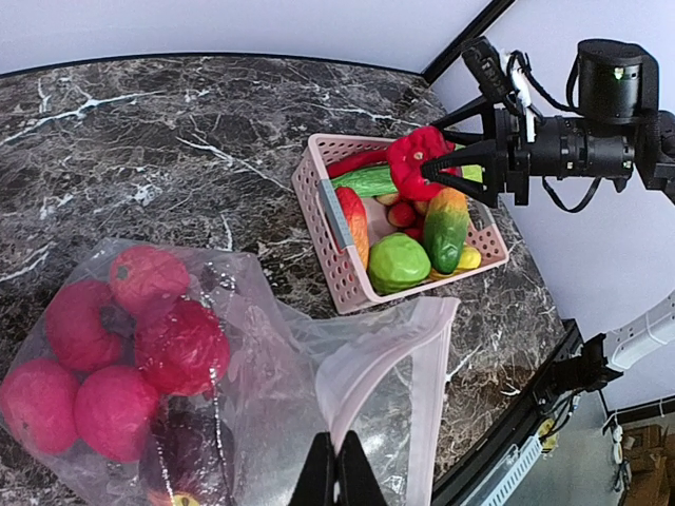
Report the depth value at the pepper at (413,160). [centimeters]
34.2 cm
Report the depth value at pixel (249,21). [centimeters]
50.4 cm
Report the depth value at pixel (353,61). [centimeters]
71.7 cm
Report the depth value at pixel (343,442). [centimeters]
8.3 cm
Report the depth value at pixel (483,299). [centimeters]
56.8 cm
